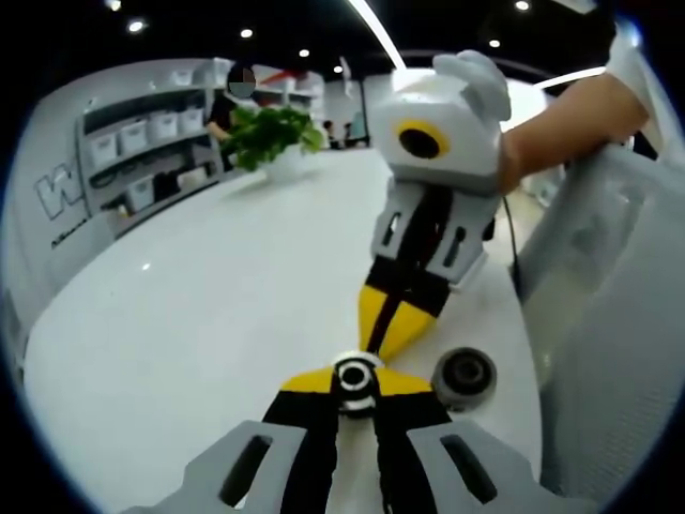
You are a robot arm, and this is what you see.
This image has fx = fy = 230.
Where along the depth axis is the spot at (182, 389), counting from the camera? -> The depth is 5.0 inches.
Where along the depth axis is the spot at (367, 79), counting from the camera? -> Approximately 144.9 inches.
Distance of the spot at (238, 332) from the lens? -> About 7.2 inches.
Let me check the distance from the spot at (330, 174) to the spot at (182, 389). -> 30.0 inches or so.
How far does the camera sit from the spot at (330, 174)? -> It's about 29.9 inches away.
